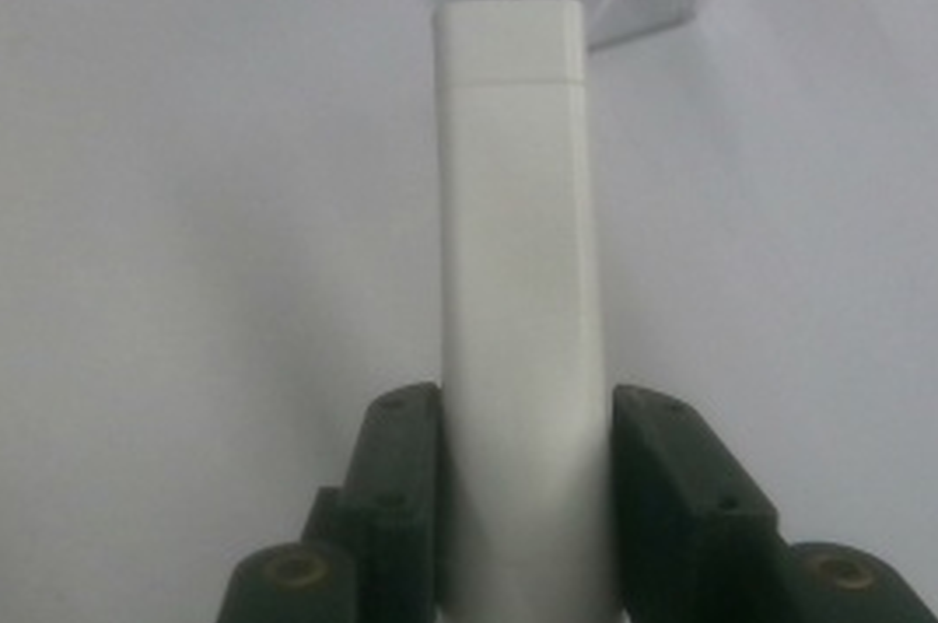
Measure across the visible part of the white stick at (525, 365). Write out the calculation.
True size ≈ 1.9 cm
Edge pixels: (442, 365), (603, 365)
Size in pixels = 603 - 442 = 161 px
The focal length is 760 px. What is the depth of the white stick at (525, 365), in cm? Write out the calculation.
Distance from the camera = focal length · true size / size in pixels = 760 · 1.9 / 161 = 9.0 cm
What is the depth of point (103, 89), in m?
0.161
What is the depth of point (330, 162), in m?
0.174
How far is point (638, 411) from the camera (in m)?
0.091
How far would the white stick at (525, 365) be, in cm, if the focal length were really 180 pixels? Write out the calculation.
Distance from the camera = focal length · true size / size in pixels = 180 · 1.9 / 161 = 2.1 cm
